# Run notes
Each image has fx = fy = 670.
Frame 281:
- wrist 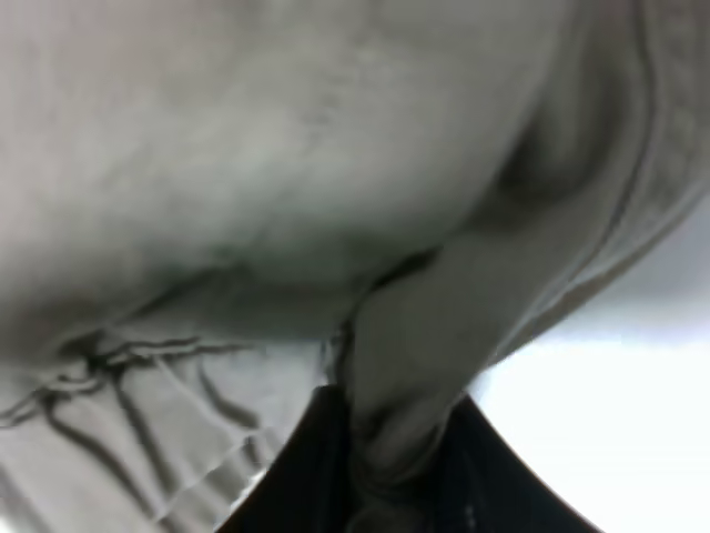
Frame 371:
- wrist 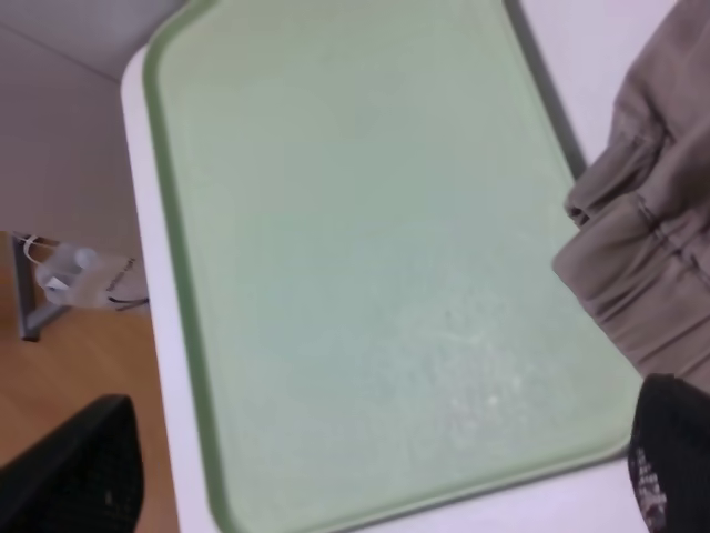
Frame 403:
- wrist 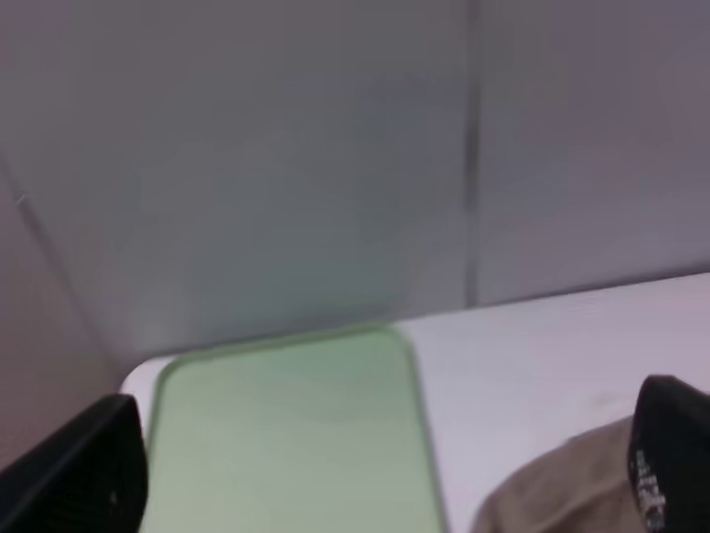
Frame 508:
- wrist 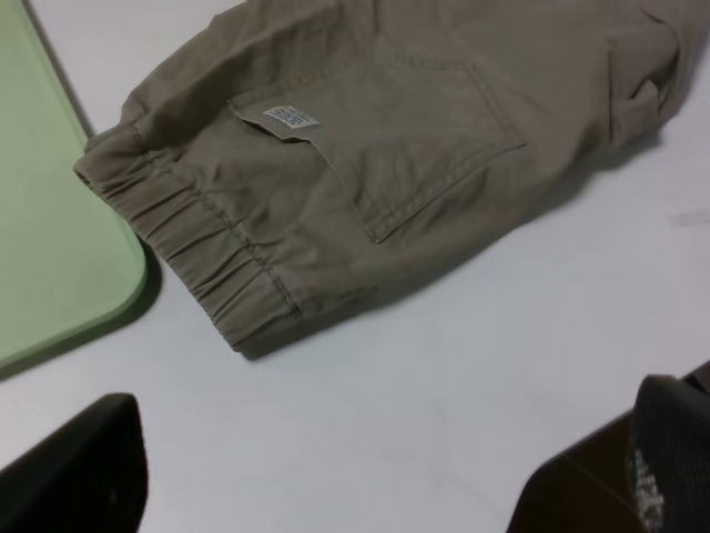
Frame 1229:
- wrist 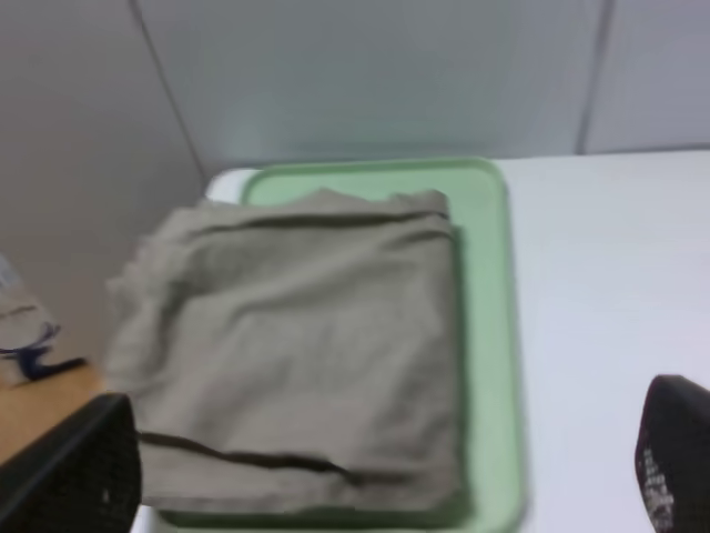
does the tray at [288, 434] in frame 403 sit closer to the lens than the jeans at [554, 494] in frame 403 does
No.
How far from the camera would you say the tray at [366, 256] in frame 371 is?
That's 387 mm.
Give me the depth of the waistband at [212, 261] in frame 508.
358 mm from the camera.
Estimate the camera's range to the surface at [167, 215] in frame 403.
That's 597 mm.
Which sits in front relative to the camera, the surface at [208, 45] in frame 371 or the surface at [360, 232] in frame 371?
Pretty sure it's the surface at [360, 232] in frame 371.
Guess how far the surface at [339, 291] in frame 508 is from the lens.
368 mm.
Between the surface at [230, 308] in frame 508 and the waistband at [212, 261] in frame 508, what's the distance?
Close to 27 mm.
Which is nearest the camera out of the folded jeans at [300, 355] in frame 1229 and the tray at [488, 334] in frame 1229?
The folded jeans is closer to the camera.
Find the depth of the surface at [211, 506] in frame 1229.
Approximately 392 mm.
